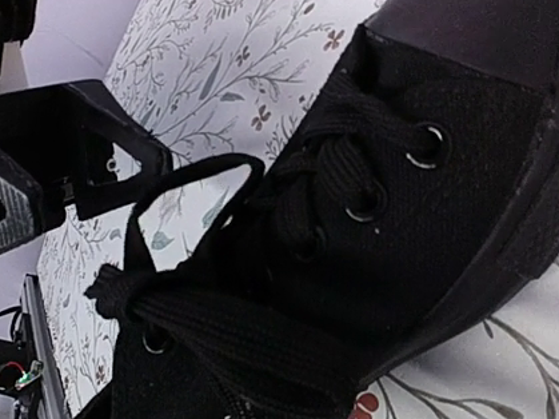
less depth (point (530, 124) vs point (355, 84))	Point (530, 124).
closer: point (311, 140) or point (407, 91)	Point (407, 91).
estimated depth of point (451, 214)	3.3 inches.
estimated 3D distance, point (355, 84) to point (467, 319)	2.5 inches.
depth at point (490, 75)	3.2 inches.
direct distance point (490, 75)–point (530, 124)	0.5 inches.
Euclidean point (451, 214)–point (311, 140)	1.7 inches.
